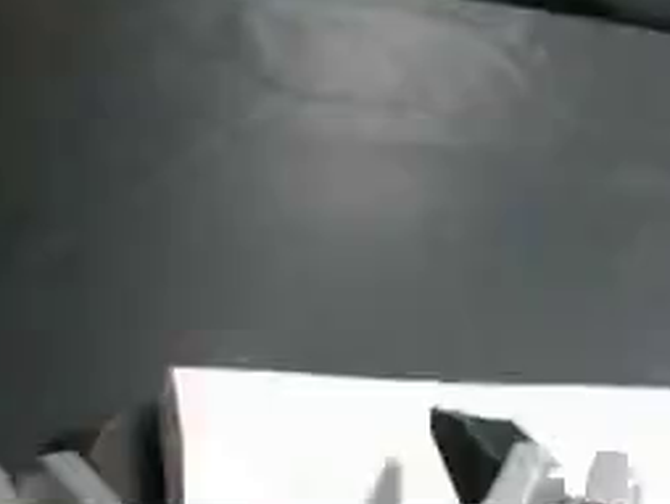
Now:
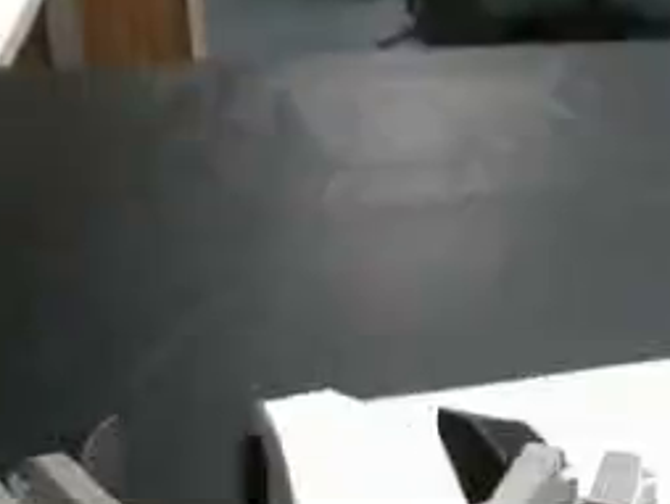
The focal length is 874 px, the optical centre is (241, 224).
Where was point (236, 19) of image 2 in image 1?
out of view
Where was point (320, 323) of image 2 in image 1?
[233, 243]
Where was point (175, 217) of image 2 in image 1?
[102, 105]
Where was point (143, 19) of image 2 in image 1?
out of view
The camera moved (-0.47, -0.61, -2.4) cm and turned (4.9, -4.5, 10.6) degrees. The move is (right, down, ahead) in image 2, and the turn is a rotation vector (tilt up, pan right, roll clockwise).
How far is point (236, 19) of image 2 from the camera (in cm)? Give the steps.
Same point in image 1: out of view, so can't triangulate
Depth ~ 302.2 cm
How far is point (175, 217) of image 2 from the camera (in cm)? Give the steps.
Same point in image 1: (102, 105)
Lens distortion: small
Without the rotation = (102, 105) rotated by (-4.9, 4.5, -10.6) degrees = (160, 202)
Parallax in x = 160 - 175 = -15 px
Pixels from centre = 160 - 241 = -81 px
Depth = (focal length * move right - pixels from centre * move ahead) / parallax = (874 * (-0.47) - (-81) * (-2.4)) / (-15) = (-410.78 - 194.4) / (-15) = -605.18 / (-15) = 40.3 cm
